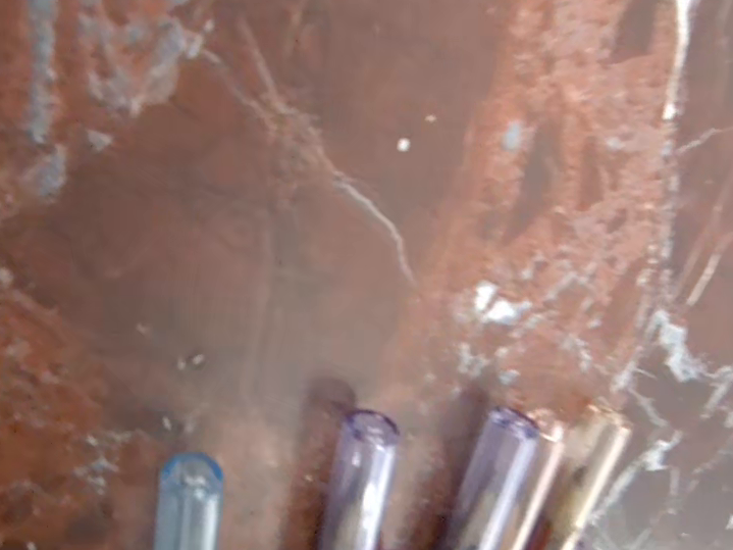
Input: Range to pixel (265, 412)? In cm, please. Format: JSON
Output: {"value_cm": 11.6}
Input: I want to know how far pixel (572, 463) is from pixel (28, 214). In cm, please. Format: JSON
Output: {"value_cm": 15.9}
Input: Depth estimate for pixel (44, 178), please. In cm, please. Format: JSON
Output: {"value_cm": 7.4}
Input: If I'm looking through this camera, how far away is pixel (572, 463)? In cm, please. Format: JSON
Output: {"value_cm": 19.8}
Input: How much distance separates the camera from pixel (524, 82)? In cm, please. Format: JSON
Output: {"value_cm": 13.1}
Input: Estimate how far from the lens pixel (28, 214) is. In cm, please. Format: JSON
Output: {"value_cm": 7.4}
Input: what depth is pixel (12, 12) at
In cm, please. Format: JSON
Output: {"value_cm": 6.4}
